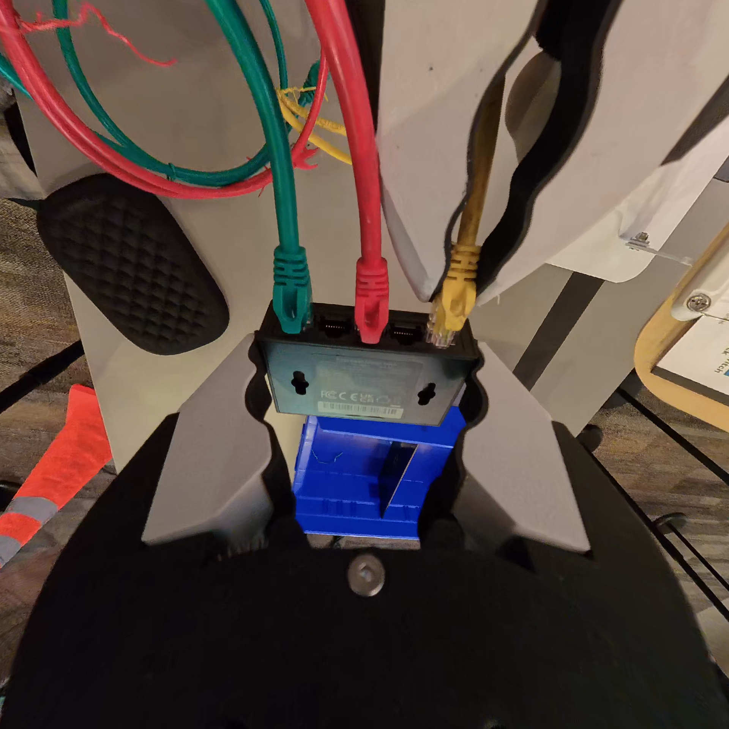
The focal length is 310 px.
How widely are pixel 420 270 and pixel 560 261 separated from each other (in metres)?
0.36

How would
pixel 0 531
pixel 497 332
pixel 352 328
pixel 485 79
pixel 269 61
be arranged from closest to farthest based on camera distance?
pixel 485 79 < pixel 352 328 < pixel 269 61 < pixel 497 332 < pixel 0 531

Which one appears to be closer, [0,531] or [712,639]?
[0,531]

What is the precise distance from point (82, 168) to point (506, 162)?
0.41 m

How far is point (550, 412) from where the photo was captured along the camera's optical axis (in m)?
0.51

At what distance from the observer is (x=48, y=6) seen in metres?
0.23

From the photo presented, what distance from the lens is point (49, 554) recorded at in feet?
6.16

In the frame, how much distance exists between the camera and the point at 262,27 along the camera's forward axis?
9.67 inches

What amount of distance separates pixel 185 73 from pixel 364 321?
0.31 meters

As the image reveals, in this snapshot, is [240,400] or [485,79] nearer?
[485,79]

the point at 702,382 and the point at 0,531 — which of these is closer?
the point at 702,382

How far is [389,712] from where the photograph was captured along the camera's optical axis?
37mm

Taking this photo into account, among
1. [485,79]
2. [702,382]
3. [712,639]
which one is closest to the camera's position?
[485,79]

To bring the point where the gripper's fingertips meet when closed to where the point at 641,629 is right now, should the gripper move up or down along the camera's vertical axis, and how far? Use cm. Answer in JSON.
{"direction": "down", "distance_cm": 5.6}

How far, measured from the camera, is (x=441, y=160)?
72mm

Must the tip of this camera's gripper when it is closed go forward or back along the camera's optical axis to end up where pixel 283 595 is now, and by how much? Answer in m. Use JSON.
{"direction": "back", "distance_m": 0.105}

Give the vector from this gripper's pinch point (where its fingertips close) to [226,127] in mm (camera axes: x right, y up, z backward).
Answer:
(-126, 200, -125)

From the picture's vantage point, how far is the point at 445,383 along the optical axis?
5.01 inches

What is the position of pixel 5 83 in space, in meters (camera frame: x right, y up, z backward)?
(-0.283, 0.222, -0.242)

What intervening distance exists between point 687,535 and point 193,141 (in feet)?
12.24

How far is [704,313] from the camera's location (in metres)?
0.21

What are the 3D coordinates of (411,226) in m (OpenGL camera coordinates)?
(0.013, 0.038, -0.084)

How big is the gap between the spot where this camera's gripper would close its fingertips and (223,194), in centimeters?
11.0

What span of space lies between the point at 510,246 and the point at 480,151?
0.097 ft

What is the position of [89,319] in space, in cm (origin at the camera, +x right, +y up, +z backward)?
(-32.5, 5.3, -36.1)

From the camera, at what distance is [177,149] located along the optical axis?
0.28 m

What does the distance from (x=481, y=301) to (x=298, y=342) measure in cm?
6.8
